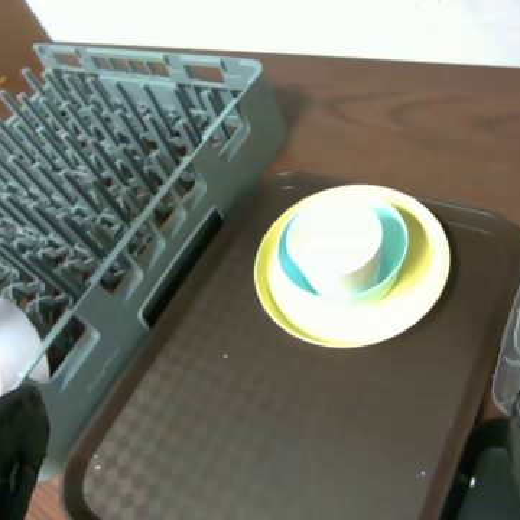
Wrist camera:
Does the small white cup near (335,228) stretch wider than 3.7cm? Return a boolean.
true
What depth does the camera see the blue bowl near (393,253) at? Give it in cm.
40.0cm
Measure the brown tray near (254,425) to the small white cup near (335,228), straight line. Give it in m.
0.179m
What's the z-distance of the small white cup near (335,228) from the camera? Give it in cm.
38.1cm
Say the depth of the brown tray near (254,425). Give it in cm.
39.8cm
